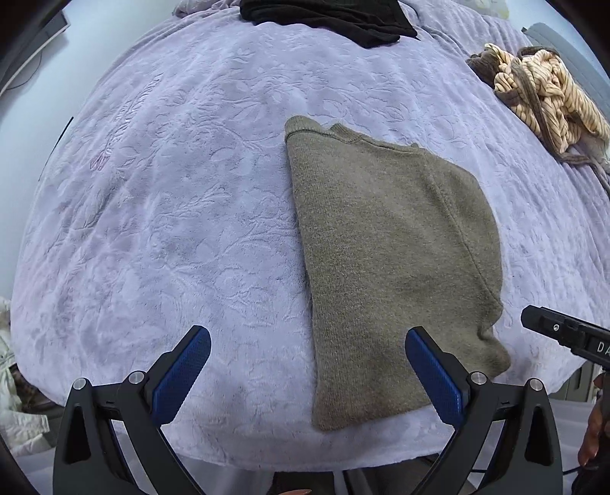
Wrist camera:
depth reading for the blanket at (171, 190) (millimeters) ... 221
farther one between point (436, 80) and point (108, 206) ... point (436, 80)
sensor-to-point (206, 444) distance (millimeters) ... 156
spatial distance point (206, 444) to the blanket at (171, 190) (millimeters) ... 266
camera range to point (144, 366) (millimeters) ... 173
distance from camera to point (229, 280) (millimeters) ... 200
